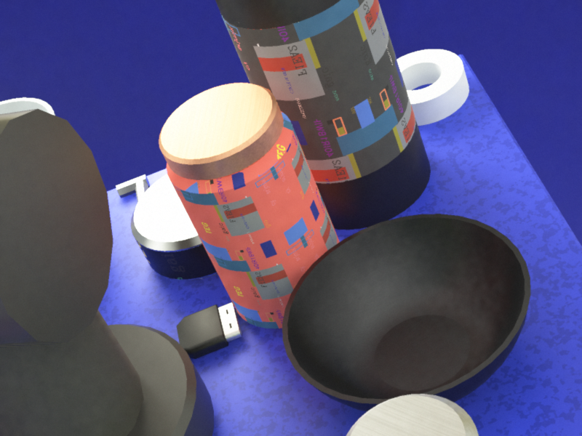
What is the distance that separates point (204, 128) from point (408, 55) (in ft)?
0.81

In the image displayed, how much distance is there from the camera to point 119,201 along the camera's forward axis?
826mm

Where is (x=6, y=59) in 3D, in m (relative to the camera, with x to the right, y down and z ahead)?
(-0.674, -0.375, 2.709)

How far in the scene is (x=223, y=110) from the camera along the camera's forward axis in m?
0.62

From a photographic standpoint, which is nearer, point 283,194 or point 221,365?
point 283,194

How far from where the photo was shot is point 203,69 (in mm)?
2388

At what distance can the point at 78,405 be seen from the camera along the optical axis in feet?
1.88

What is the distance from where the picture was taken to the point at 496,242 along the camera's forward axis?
61.4 cm

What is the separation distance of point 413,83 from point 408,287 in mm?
208

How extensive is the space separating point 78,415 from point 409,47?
171.3cm

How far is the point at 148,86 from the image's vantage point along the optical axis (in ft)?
7.90

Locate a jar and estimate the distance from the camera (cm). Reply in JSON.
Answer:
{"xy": [247, 195], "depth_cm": 60.4}

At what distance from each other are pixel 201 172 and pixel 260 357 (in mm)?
128

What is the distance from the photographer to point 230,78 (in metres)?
2.33

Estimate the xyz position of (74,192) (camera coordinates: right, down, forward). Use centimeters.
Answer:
(-10.2, -1.2, 54.1)

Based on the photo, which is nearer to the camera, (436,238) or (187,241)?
(436,238)

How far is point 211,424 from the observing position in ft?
2.06

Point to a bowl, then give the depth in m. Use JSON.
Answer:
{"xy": [408, 310], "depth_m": 0.649}
